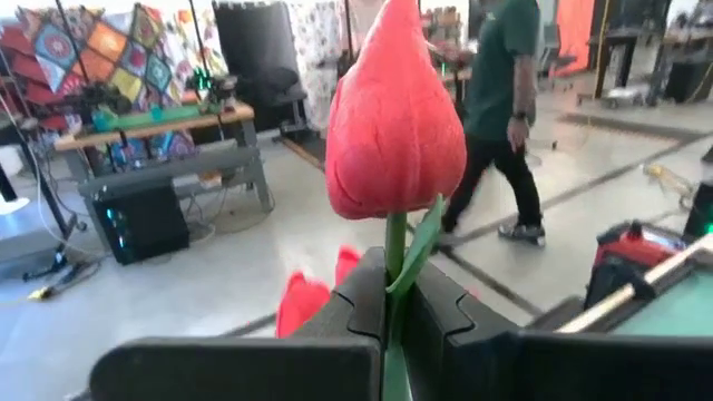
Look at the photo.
1. dist the red tulip seen at (392,117) to pixel (38,311)?
2.9 metres.
2. Please report the distance between the lens and pixel (573,117).
4.8 metres.
3. For this image, is pixel (223,329) less than 3.5 metres away from the camera? Reply YES or NO.
YES.
